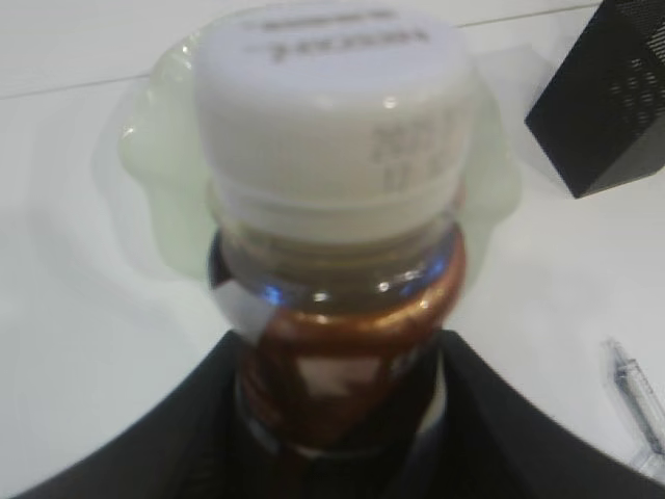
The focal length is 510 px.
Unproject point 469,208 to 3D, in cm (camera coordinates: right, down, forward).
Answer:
(7.7, -1.4, 29.1)

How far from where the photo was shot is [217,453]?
0.247 feet

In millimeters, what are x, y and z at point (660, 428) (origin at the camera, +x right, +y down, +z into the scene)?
(177, 106, 278)

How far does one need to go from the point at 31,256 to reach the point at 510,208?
0.883 feet

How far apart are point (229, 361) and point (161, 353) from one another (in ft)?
0.64

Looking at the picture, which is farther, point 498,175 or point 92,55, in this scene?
point 92,55

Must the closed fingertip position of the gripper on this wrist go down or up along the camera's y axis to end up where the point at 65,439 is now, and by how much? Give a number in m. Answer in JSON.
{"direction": "down", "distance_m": 0.070}

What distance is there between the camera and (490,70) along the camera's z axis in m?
0.40

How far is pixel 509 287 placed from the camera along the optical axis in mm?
316

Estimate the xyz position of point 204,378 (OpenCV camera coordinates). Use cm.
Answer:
(-2.3, 2.7, 9.4)

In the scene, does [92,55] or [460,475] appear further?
[92,55]

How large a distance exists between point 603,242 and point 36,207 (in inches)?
13.97

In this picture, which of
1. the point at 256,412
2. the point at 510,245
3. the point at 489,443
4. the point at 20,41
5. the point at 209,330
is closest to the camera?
the point at 489,443

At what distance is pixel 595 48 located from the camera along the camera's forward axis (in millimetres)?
300

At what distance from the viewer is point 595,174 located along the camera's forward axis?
0.33 metres

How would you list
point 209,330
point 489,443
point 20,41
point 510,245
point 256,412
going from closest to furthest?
point 489,443, point 256,412, point 209,330, point 510,245, point 20,41

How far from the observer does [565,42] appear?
0.42 metres

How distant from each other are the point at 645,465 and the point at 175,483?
0.30 m

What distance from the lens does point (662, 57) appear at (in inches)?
10.44

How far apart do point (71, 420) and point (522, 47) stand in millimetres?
404

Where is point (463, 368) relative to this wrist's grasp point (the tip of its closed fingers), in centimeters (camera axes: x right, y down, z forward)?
(2.3, -0.6, -2.3)

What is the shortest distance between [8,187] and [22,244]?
0.04 meters

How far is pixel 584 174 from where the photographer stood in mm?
339

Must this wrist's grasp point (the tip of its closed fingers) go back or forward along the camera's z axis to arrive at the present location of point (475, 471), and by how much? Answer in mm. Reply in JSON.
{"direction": "back", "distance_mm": 43}

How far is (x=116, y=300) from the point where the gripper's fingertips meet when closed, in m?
0.21

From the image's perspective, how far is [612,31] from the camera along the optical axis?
0.29m

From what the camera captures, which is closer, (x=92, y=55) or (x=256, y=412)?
(x=256, y=412)
